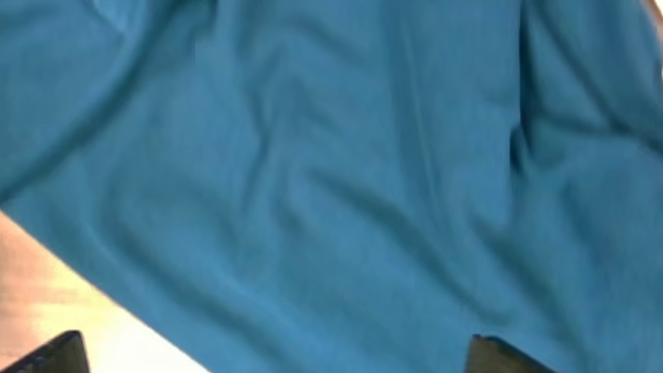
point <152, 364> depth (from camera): 33.6 centimetres
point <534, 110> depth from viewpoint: 27.7 centimetres
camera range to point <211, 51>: 29.2 centimetres
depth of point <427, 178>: 29.1 centimetres
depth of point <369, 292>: 30.7 centimetres
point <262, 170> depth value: 30.2 centimetres
